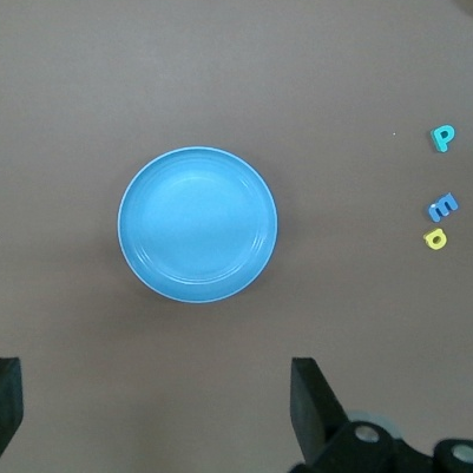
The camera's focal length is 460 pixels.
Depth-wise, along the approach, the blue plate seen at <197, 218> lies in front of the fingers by 42 cm.
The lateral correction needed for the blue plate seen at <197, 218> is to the right.
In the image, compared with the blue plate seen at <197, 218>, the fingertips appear lower.
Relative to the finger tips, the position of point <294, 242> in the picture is higher.
